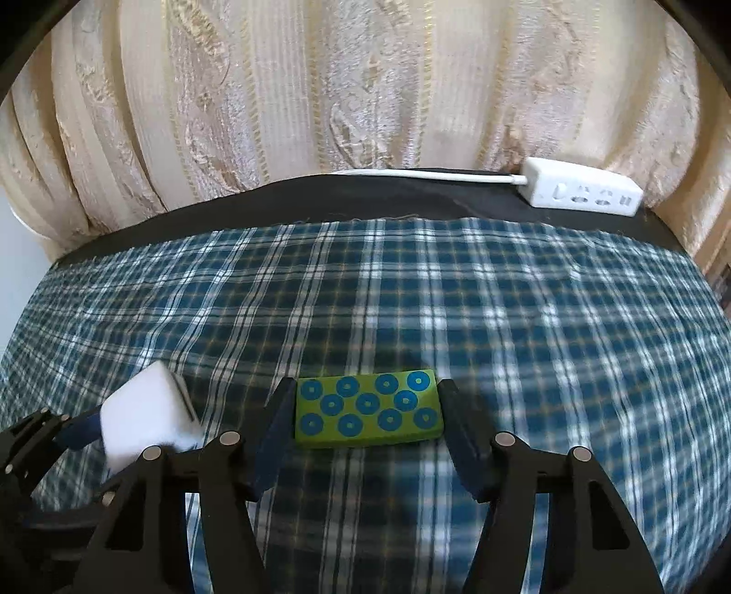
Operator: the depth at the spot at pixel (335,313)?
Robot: around 0.165m
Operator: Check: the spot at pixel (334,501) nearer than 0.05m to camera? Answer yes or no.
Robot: no
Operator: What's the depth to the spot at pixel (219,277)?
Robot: around 0.198m
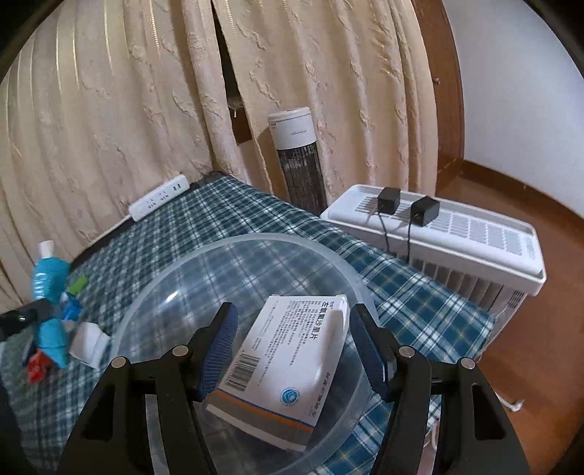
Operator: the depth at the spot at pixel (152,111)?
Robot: around 0.396m
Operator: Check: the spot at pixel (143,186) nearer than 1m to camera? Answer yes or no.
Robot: yes
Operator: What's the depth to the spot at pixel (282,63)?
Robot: around 0.487m
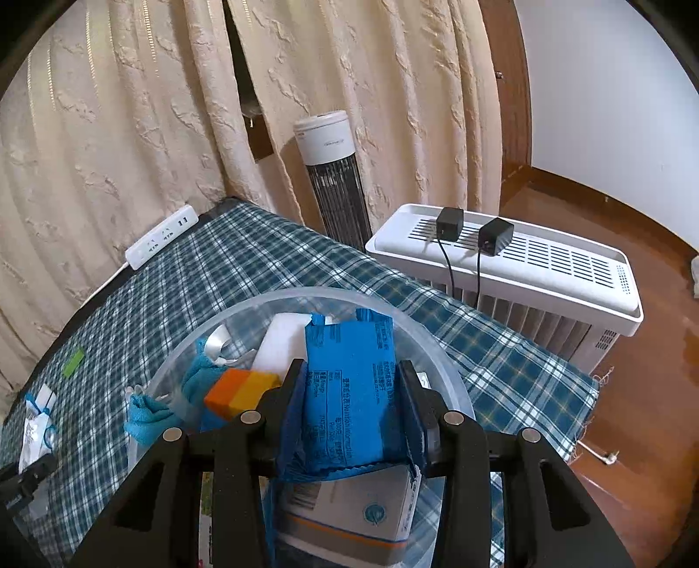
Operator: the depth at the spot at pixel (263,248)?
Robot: around 0.327m
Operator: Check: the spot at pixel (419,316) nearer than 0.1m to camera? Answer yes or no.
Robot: no
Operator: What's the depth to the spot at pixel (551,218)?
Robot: around 1.469m
